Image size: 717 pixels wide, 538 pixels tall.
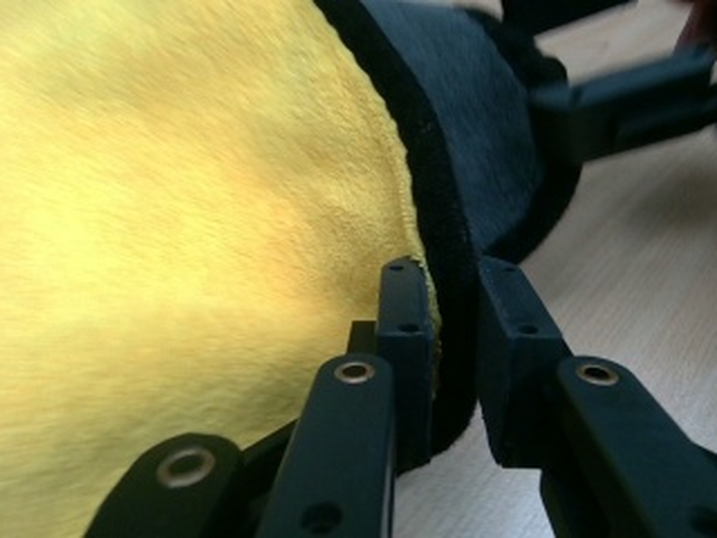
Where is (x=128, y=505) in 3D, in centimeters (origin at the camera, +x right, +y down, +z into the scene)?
(-2.4, 2.5, 5.2)

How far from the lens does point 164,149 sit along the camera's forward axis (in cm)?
15.4

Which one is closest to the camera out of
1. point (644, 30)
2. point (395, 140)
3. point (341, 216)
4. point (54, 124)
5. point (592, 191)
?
point (395, 140)

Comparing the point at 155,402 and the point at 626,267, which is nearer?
the point at 155,402

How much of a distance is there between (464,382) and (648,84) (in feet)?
0.248

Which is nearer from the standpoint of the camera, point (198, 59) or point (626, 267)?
point (198, 59)

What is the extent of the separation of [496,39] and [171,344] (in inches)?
4.80

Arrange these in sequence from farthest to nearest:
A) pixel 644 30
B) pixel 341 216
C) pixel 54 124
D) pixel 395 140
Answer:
pixel 644 30 → pixel 54 124 → pixel 341 216 → pixel 395 140

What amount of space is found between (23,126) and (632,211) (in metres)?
0.217

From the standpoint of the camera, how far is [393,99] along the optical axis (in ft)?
0.343

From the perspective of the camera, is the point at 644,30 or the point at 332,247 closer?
the point at 332,247

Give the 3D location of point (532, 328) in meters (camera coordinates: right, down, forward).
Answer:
(0.026, 0.009, 0.072)

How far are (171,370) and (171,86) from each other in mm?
89

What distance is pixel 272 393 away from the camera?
0.106 m

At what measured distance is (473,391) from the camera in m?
0.091

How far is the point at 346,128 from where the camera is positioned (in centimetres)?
12.7

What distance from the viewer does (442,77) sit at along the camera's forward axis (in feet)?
0.391

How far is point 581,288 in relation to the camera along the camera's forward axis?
0.161 m

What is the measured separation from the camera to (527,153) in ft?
0.448

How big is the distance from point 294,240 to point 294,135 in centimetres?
3.0

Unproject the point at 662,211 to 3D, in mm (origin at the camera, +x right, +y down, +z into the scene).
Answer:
(126, -24, 191)

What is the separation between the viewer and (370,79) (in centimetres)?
11.0
